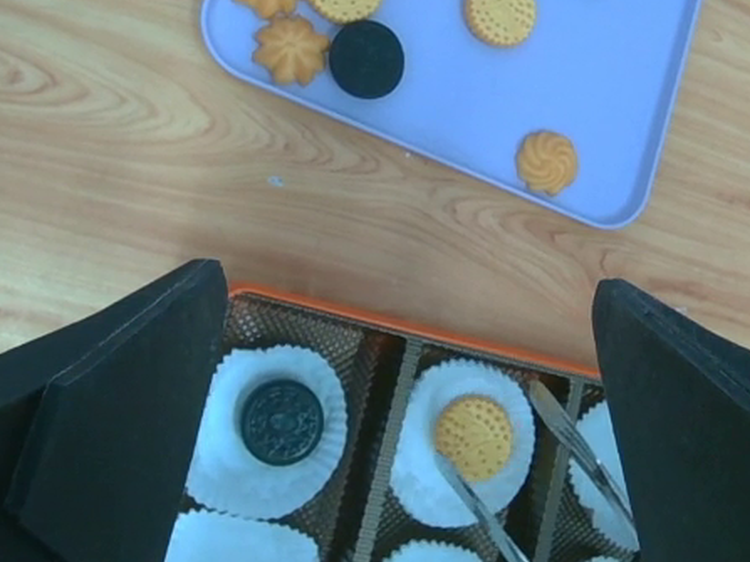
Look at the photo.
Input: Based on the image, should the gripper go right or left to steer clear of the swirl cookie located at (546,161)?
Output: left
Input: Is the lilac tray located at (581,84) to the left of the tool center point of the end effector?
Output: nope
